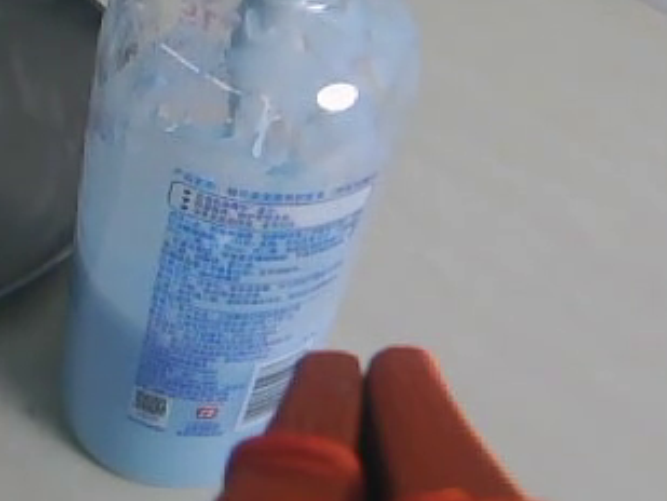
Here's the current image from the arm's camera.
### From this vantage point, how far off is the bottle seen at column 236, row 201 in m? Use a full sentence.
Along the camera's viewing axis, the bottle seen at column 236, row 201 is 0.263 m out.

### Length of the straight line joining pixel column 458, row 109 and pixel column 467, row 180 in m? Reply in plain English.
Straight-line distance, pixel column 458, row 109 to pixel column 467, row 180: 0.051 m.

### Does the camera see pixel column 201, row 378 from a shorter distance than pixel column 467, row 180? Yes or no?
yes

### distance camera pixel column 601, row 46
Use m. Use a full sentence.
The depth of pixel column 601, row 46 is 0.603 m.

